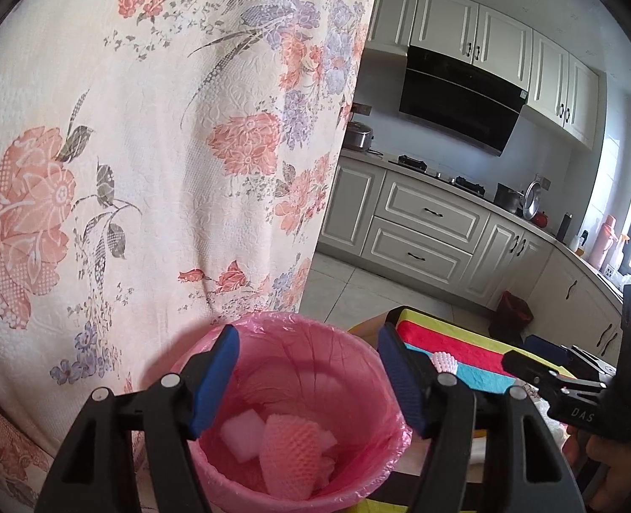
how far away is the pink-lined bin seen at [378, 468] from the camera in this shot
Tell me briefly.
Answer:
In this image, the depth of the pink-lined bin seen at [378, 468] is roughly 0.168 m.
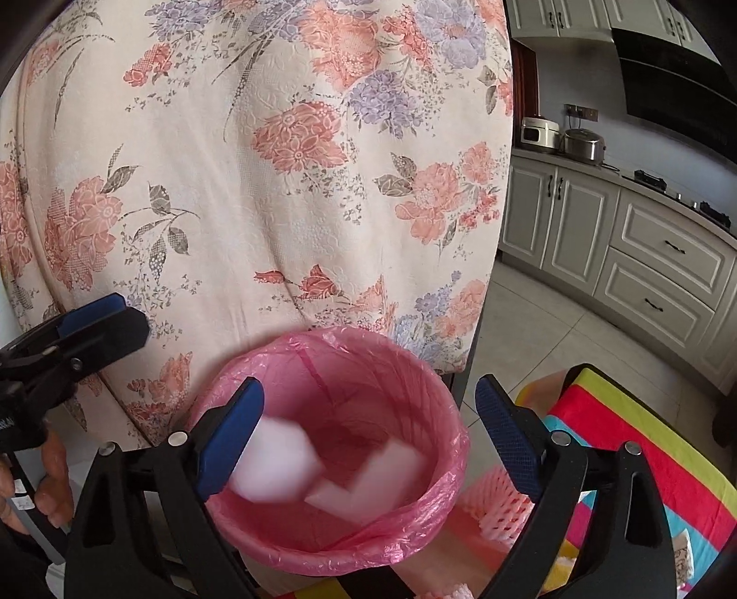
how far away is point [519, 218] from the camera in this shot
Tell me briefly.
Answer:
In this image, the depth of point [519, 218] is roughly 1.519 m.
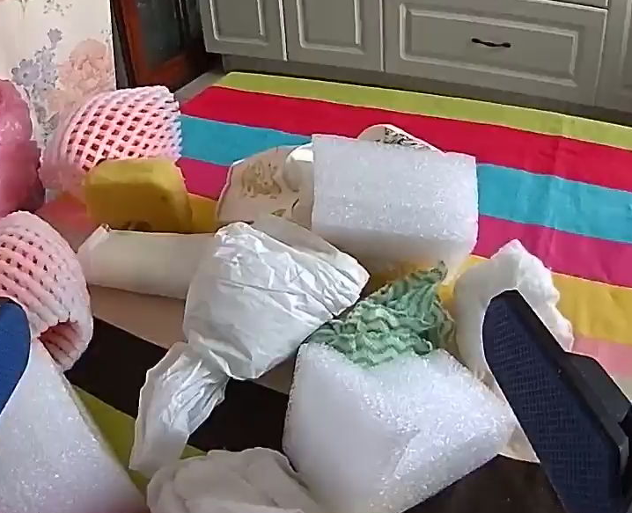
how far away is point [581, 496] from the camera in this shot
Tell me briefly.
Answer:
In this image, the depth of point [581, 496] is roughly 0.075 m.
